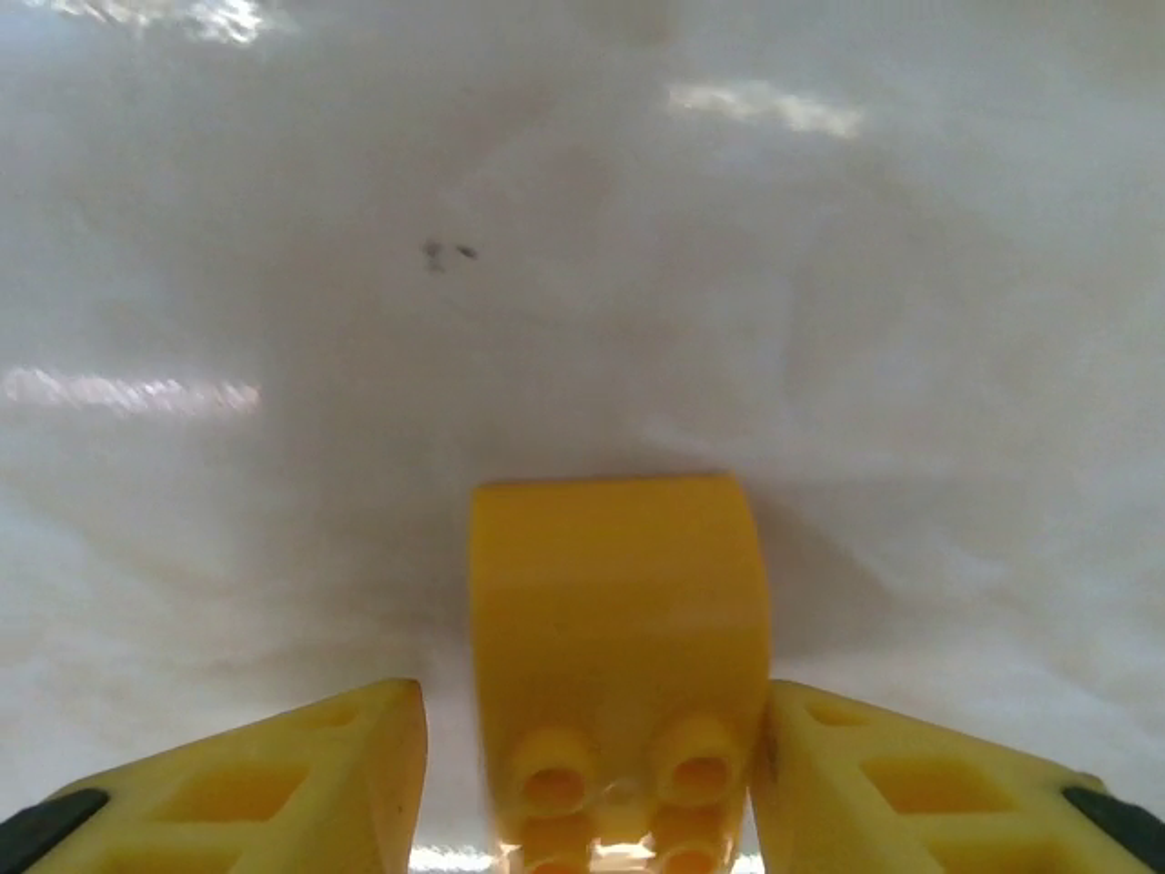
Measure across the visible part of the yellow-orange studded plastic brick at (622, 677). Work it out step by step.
Physical size ~ 3.1 cm
Edges: (477, 684), (766, 672)
Size in pixels = sqrt((766 - 477)**2 + (684 - 672)**2) = 289 px
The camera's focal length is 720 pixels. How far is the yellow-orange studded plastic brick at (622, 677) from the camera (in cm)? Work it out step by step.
Distance = focal length * physical size / size in pixels = 720 * 3.1 / 289 = 7.7 cm
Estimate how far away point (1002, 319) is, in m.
0.08
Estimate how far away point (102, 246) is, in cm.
6.8
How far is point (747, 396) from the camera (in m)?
0.08
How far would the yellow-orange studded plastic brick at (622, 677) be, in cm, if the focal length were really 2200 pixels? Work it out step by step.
Distance = focal length * physical size / size in pixels = 2200 * 3.1 / 289 = 23.6 cm
